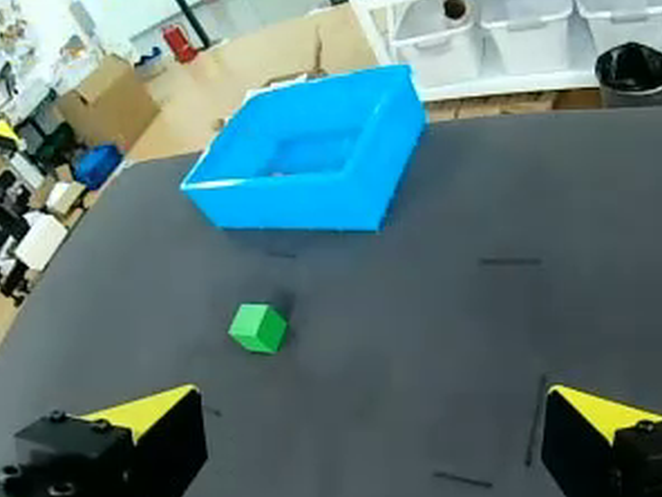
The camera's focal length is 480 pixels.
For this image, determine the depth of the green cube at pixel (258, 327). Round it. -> About 37 cm.
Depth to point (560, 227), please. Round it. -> About 32 cm.
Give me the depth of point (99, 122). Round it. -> About 305 cm.
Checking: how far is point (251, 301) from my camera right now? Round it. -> About 43 cm.
